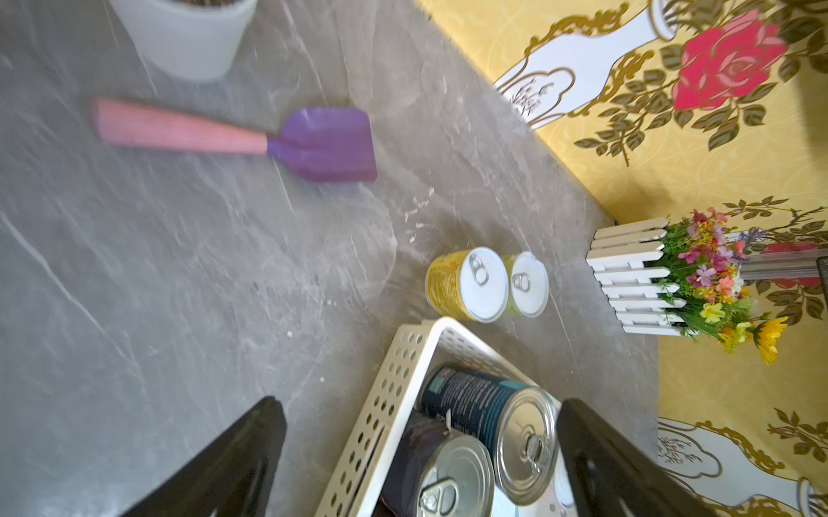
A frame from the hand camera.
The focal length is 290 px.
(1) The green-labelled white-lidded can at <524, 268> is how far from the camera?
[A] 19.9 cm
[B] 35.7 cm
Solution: B
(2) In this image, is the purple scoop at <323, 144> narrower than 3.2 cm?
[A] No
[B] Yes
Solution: A
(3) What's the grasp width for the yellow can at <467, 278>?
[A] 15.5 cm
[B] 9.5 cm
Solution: B
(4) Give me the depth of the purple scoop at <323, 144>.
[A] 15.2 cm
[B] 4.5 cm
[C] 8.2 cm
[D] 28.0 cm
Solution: D
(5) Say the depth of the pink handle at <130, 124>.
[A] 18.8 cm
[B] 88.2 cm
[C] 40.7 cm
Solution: A
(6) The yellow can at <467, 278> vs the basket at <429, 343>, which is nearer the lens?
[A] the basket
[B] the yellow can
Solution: A
